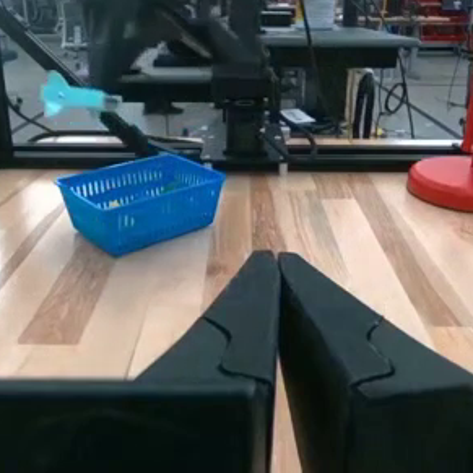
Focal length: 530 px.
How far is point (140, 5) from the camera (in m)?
0.400
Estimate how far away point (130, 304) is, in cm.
43.7
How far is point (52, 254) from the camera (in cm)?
52.0
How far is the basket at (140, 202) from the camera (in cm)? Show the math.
True size: about 15.5 cm
Edges: (73, 220), (221, 185)
Apparent size = sqrt((221 - 73)^2 + (220 - 185)^2) = 152 px
Depth = focal length * true size / apparent size = 530 * 15.5 / 152 = 54.0 cm
